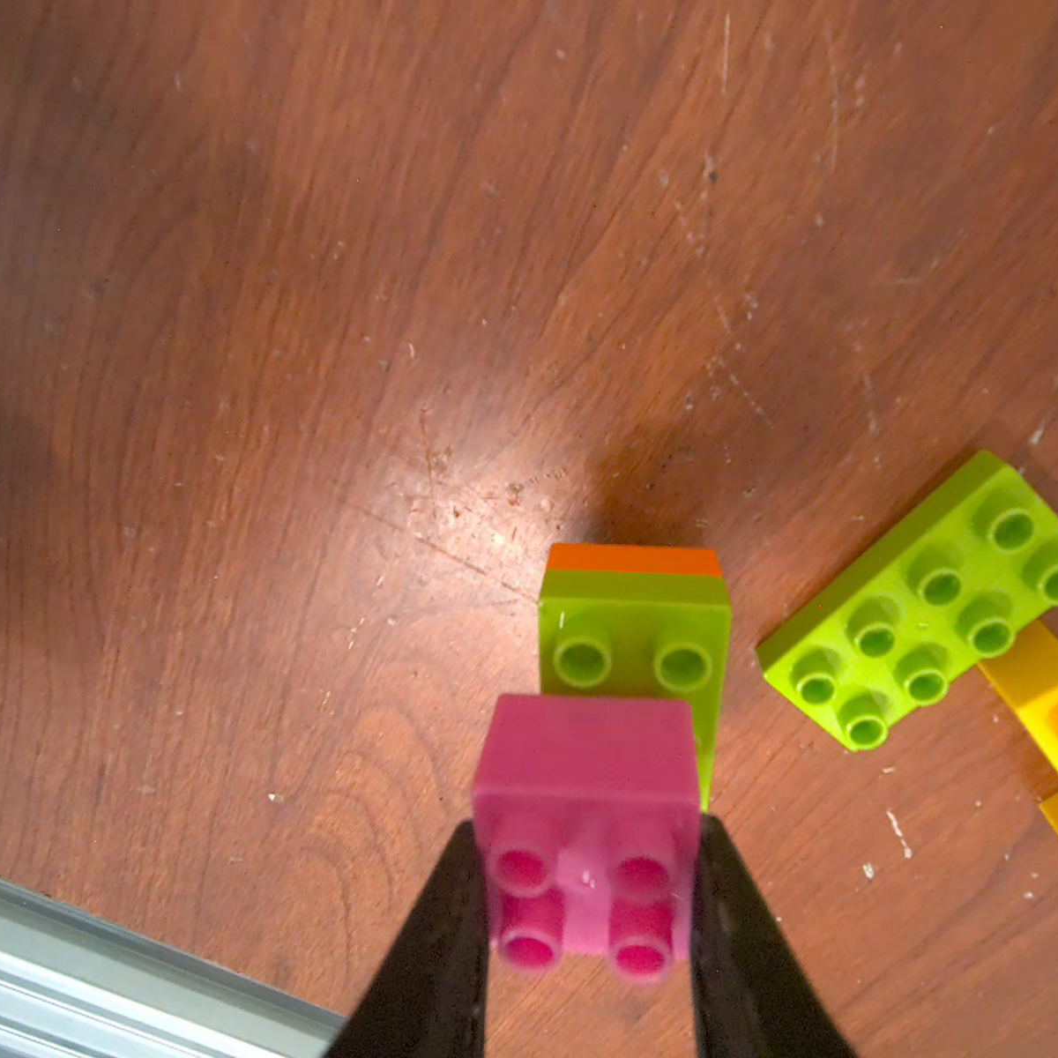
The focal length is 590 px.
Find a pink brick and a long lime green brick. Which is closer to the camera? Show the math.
Pink brick: pixel (586, 791), depth ~ 7.9 cm
Long lime green brick: pixel (980, 560), depth ~ 12.1 cm
Compare the depths: 7.9 < 12.1
Closer: pink brick
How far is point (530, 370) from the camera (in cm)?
12.0
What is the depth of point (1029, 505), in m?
0.116
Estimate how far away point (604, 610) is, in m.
0.103
